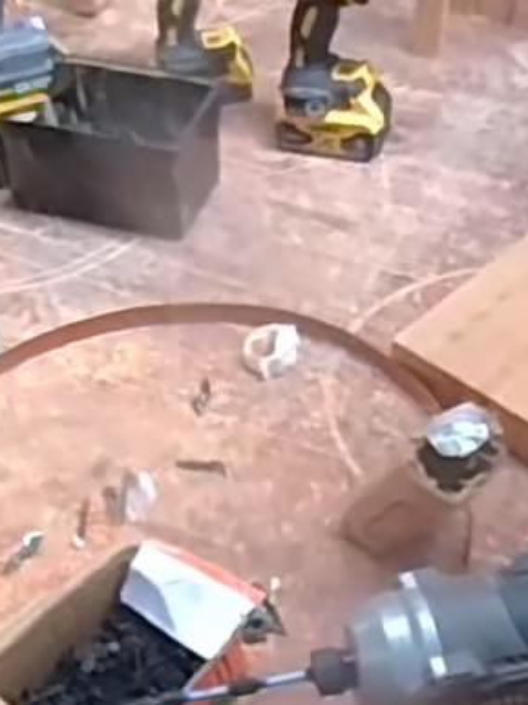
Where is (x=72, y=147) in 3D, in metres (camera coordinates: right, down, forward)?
(-0.177, -0.189, 1.046)

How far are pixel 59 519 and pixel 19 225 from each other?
0.37 metres

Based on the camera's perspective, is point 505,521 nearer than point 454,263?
Yes

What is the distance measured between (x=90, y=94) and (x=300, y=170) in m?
0.22

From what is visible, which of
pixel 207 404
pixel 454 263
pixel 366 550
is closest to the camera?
pixel 366 550

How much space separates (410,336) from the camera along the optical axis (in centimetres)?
90.6

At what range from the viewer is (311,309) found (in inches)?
39.01

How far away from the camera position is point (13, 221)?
1.09 meters

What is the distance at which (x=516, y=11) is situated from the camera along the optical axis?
1387 millimetres

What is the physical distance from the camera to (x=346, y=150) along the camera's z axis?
45.97 inches

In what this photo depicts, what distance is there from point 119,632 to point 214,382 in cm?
26.0

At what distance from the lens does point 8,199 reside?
111.9 cm

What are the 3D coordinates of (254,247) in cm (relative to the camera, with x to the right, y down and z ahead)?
(-0.9, -9.8, 105.9)

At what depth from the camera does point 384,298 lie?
39.90 inches

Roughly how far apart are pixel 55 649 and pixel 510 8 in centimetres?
101.4

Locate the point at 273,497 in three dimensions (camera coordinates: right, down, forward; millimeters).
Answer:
(6, 106, 828)

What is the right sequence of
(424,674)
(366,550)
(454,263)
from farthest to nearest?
(454,263) > (366,550) > (424,674)

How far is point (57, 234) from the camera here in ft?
3.54

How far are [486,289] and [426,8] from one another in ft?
1.64

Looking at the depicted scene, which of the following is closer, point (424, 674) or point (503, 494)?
point (424, 674)

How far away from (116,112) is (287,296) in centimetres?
28.8

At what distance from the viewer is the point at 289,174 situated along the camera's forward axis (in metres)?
1.15
